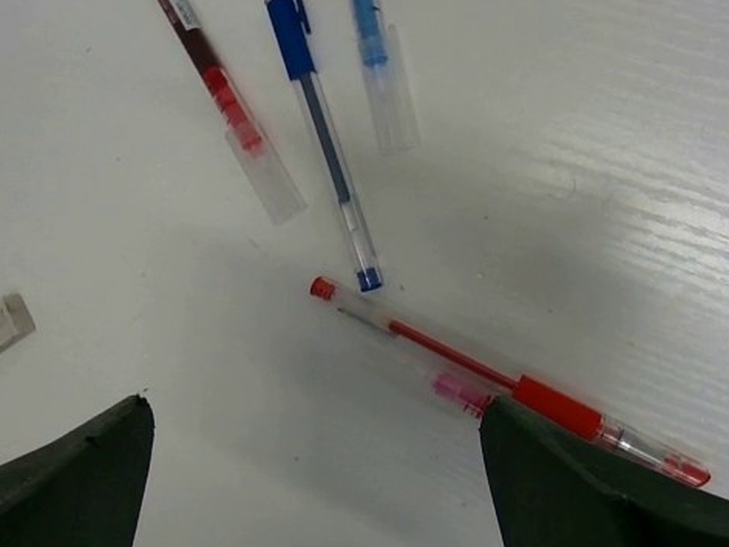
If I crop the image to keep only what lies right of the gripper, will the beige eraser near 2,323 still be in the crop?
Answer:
no
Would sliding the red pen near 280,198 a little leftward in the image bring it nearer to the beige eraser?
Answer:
yes
